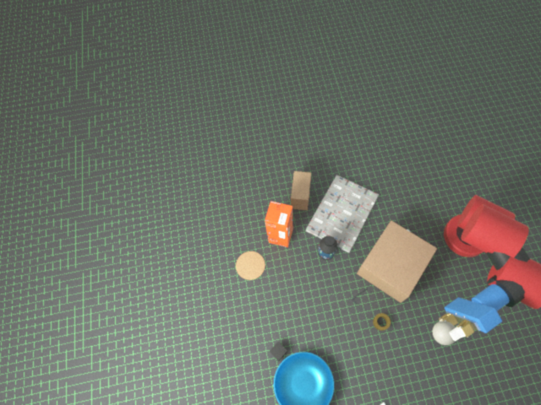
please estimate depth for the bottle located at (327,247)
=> 1.240 m
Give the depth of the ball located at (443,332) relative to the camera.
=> 0.949 m
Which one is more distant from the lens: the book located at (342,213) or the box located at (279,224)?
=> the book
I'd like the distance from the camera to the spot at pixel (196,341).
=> 1.244 m
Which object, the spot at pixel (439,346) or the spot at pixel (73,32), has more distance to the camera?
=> the spot at pixel (73,32)
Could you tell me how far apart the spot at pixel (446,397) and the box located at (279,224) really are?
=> 0.697 m
